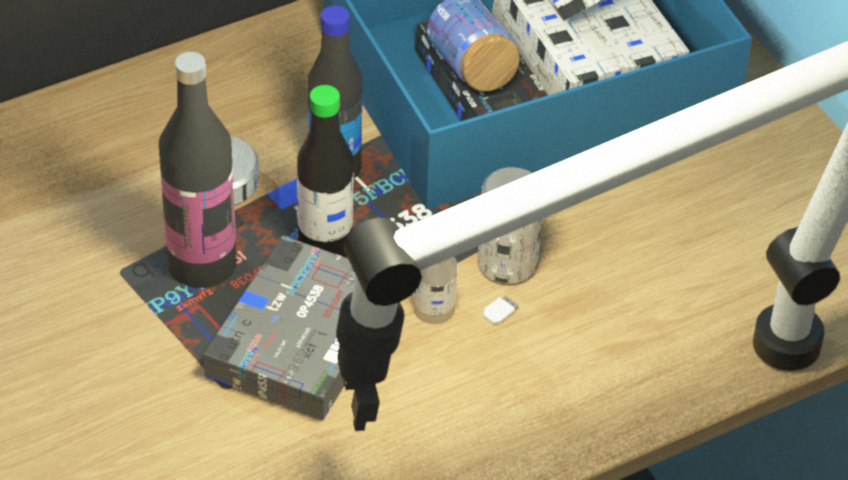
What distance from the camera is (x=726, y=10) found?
2.859m

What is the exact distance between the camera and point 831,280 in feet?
8.417

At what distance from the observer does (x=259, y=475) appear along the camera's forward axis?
2.544 meters

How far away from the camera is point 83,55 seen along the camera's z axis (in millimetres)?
3009

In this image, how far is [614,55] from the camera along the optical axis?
2.875 meters

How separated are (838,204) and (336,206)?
0.537m

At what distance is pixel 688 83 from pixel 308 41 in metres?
0.464

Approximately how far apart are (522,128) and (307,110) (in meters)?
0.279

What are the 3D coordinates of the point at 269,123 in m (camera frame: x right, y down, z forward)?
(-0.178, -0.134, 2.886)

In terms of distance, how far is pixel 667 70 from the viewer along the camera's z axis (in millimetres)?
2806

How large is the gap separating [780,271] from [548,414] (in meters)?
0.282

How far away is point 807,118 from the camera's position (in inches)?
114.75

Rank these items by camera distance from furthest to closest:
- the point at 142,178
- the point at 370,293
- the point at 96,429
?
the point at 142,178, the point at 96,429, the point at 370,293

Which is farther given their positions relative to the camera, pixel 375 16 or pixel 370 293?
pixel 375 16

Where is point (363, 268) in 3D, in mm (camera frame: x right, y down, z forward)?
(-55, 26, 2288)

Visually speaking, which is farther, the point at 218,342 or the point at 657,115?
the point at 657,115

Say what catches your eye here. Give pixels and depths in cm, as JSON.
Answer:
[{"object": "plug", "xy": [500, 310], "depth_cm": 269.2}]

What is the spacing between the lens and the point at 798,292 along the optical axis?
255.9cm
